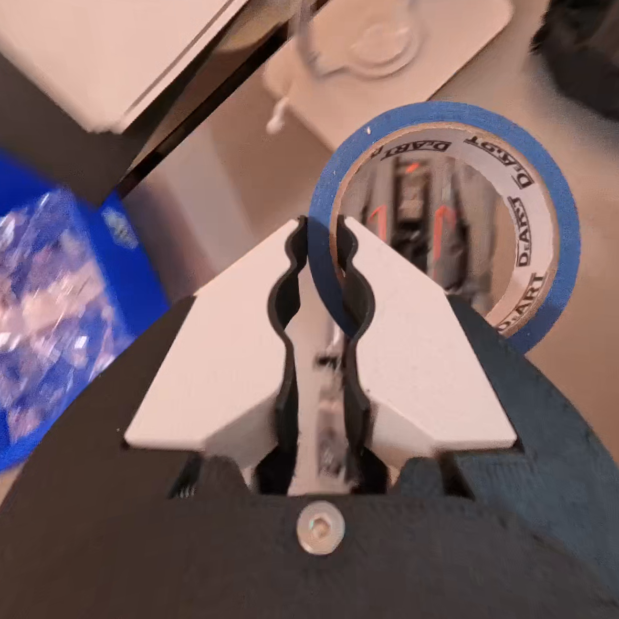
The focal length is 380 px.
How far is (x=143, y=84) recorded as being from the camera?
8.51 inches

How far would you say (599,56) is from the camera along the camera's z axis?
0.262 metres

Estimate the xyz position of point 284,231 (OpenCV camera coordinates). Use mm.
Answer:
(-7, -26, 118)

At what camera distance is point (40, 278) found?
42.9cm

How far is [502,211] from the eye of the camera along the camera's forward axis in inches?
12.30

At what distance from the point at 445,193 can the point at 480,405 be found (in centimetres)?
22.2

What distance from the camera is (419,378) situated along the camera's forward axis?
75 mm

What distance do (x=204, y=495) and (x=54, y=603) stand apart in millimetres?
19

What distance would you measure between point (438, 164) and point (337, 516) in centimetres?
25.8

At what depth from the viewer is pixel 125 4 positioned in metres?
0.194

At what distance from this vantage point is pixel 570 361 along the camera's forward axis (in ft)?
0.983

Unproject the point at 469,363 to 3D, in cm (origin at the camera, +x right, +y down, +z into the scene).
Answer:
(3.2, 1.0, 7.7)

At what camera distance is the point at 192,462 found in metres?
0.065

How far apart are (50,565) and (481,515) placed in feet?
0.183

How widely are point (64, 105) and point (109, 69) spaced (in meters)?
0.037

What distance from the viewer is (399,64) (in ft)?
1.156

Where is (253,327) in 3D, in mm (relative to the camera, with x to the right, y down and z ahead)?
(-12, 3, 87)
